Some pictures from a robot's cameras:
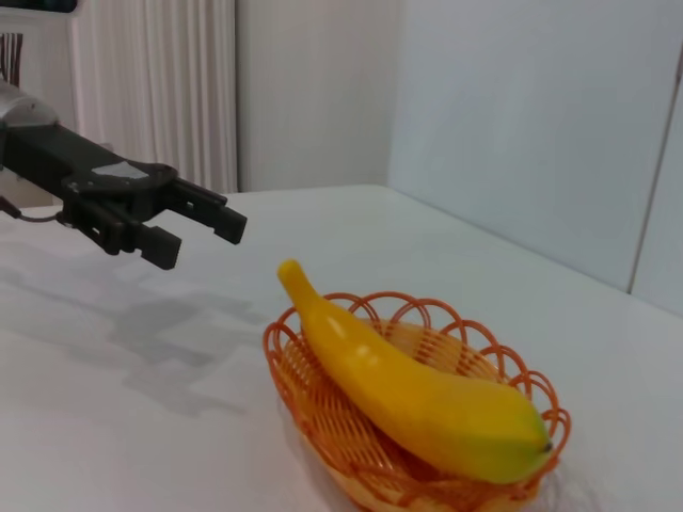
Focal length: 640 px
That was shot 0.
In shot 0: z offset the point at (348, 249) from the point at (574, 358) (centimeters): 19.0
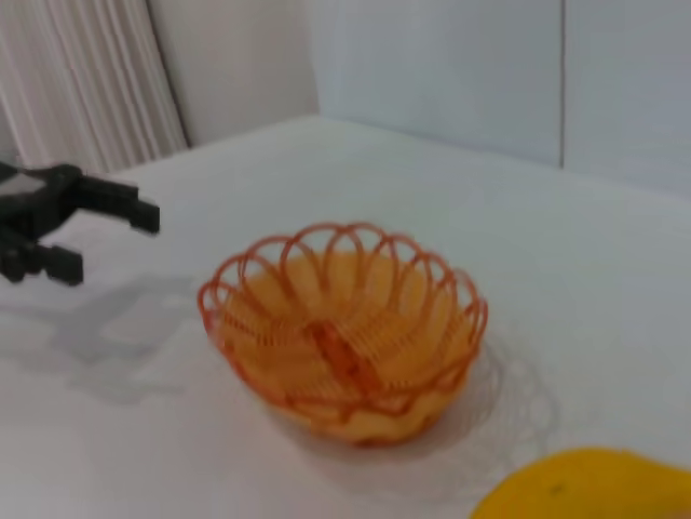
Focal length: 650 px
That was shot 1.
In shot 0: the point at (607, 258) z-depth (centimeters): 56.9
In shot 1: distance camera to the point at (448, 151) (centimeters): 65.4
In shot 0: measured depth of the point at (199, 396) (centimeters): 36.7
